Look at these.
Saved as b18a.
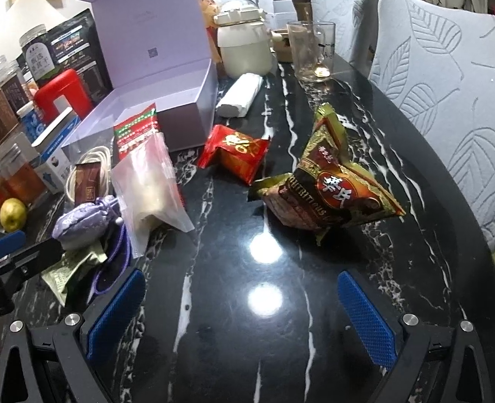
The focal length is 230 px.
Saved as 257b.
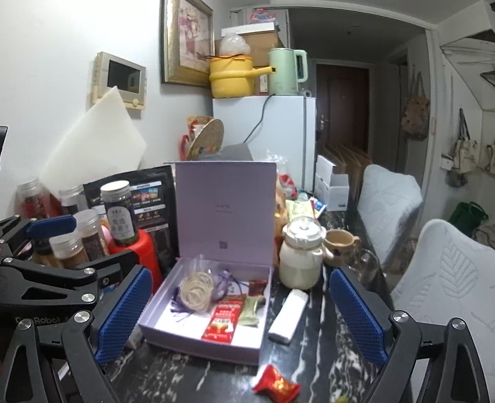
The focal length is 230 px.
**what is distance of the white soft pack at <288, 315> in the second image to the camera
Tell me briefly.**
41.6 cm, roughly.

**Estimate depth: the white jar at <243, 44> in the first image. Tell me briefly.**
34.3 cm or so.

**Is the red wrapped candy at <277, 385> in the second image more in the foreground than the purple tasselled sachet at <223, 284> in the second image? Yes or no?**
Yes

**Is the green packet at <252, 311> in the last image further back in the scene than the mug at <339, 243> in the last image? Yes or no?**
No

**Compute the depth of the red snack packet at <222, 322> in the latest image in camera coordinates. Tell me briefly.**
Roughly 40.5 cm from the viewpoint.

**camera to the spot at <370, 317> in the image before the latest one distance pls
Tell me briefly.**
Maybe 7.3 cm.

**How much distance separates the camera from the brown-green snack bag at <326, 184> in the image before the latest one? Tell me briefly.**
12.5 cm.

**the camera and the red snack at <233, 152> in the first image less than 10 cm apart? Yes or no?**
No

